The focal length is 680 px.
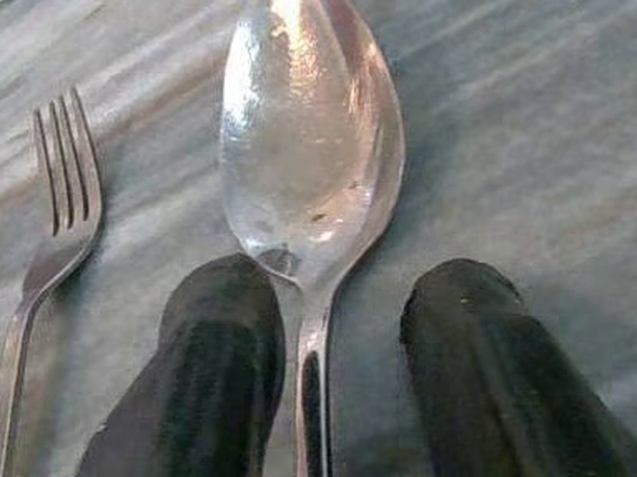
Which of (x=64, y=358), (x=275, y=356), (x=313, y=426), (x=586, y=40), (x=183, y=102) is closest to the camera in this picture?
(x=275, y=356)

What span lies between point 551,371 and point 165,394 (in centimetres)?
4.4

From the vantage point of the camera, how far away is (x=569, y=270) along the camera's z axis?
104mm

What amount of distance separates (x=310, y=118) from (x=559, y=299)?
0.061 meters

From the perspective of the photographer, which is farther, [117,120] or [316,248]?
[117,120]

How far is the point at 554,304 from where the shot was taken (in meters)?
0.102

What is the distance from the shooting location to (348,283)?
0.126 metres

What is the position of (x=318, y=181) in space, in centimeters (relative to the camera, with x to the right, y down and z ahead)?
(0.0, -1.1, 13.3)

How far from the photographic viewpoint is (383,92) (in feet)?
0.444

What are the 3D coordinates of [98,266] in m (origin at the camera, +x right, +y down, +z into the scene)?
(-0.055, 0.007, 0.165)

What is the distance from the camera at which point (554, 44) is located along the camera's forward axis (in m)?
0.130

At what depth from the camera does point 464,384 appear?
0.080 m

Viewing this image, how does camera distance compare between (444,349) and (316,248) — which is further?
(316,248)

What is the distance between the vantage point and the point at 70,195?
185 mm

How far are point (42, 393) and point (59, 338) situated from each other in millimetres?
14

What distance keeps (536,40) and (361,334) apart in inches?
2.64

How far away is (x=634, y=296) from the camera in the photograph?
0.319 ft

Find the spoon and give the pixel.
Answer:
[310, 132]
